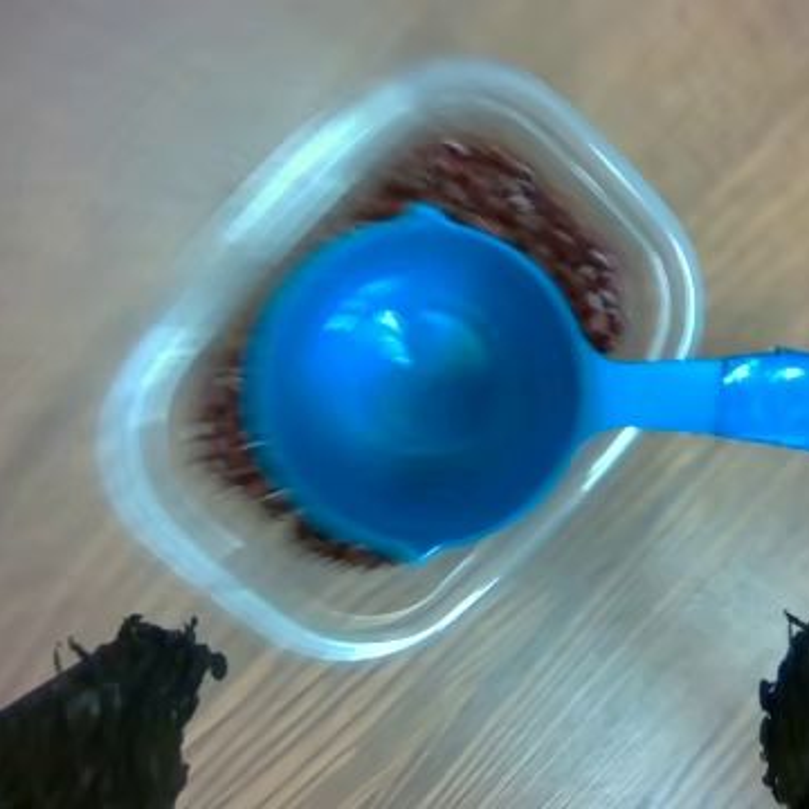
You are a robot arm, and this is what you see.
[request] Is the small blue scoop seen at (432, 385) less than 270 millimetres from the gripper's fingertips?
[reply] Yes
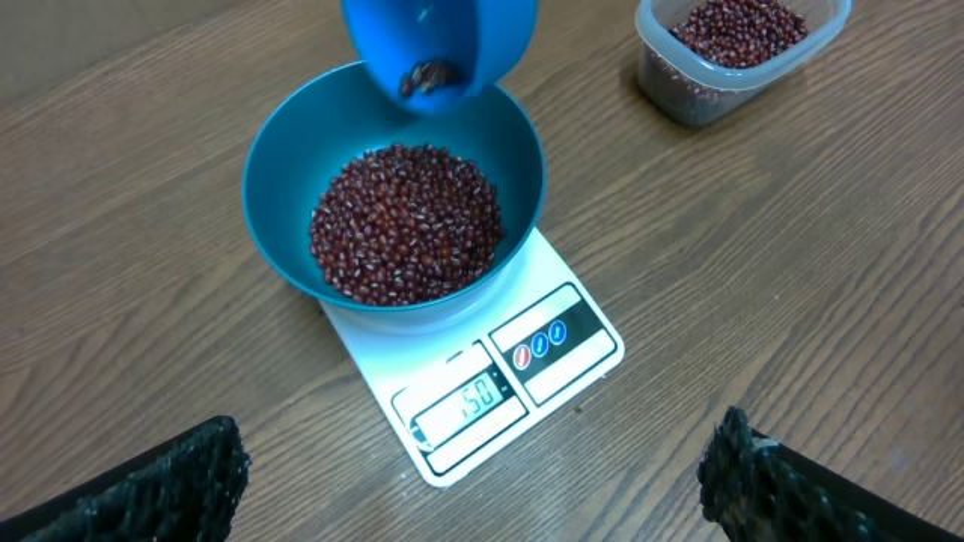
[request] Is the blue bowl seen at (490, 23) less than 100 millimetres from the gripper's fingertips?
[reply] No
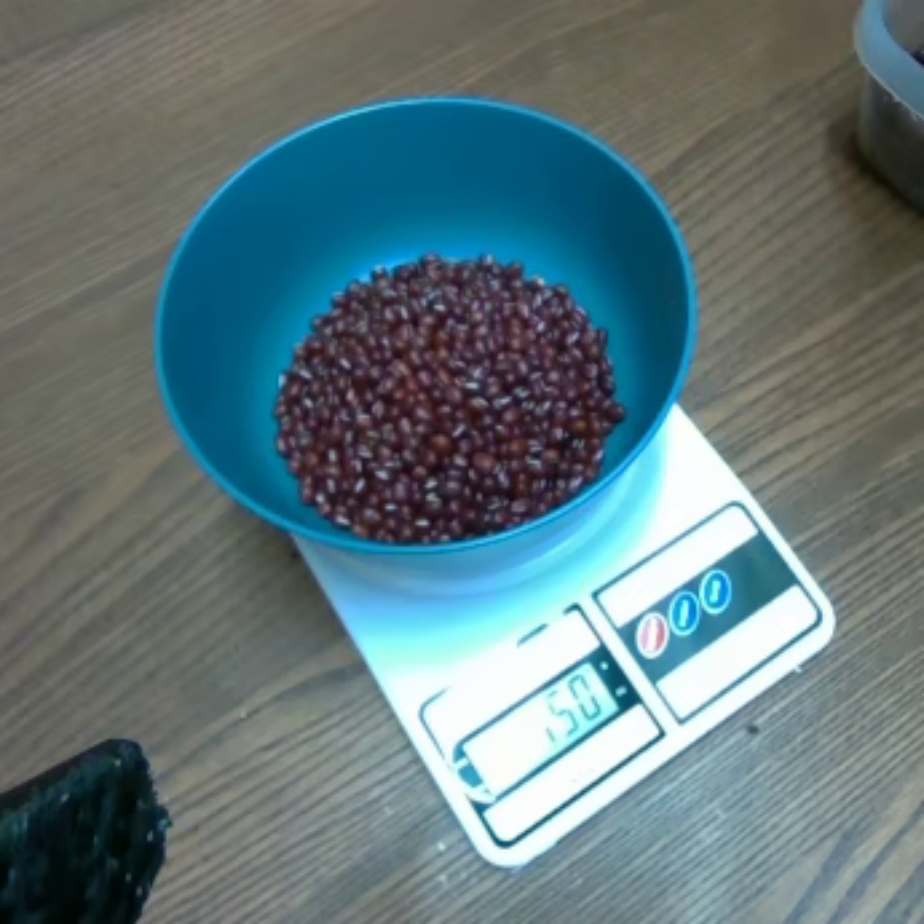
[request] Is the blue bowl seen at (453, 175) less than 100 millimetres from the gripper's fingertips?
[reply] No
